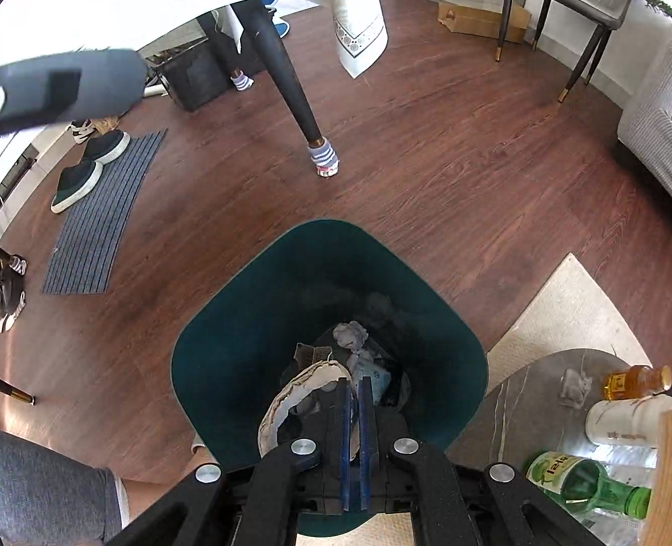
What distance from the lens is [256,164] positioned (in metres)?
0.700

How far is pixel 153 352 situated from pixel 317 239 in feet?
1.552

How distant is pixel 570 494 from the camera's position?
17.8cm

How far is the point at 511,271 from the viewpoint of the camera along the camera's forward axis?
53.2 centimetres

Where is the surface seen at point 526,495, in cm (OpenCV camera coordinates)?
(4.4, 5.0, 4.7)

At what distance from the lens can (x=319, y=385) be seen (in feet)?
0.410

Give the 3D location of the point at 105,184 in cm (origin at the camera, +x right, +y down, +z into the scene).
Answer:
(-75.1, -31.0, 77.4)

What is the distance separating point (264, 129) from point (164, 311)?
524mm

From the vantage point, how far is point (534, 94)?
780 mm

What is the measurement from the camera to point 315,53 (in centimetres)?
93.1

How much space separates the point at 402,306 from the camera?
0.316m

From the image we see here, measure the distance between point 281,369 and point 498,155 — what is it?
693 millimetres

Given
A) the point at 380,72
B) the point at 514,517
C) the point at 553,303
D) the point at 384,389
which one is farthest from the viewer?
the point at 380,72

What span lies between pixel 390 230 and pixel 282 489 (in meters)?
0.563

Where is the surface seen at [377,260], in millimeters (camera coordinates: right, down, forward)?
(38, -12, 282)

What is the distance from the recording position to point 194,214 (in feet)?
2.170

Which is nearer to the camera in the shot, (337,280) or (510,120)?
(337,280)

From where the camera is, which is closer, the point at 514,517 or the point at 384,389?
the point at 514,517

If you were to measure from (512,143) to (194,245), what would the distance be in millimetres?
824

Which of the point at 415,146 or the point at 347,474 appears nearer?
the point at 347,474

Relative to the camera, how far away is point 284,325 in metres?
0.400

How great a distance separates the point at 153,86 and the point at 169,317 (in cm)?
108.7

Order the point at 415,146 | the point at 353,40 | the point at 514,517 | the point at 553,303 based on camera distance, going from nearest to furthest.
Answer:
the point at 514,517, the point at 353,40, the point at 553,303, the point at 415,146
